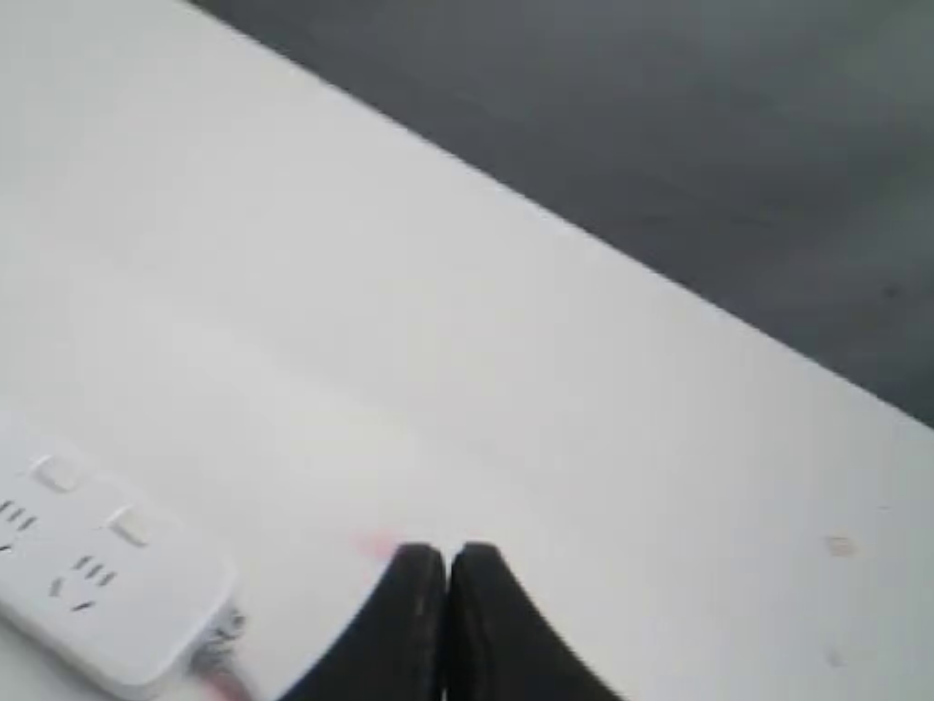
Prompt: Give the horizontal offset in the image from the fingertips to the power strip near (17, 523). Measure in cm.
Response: left: 17.3

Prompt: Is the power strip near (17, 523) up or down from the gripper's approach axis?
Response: down

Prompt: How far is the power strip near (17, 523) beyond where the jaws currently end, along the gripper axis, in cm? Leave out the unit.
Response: 23.9

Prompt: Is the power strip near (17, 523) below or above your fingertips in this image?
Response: above

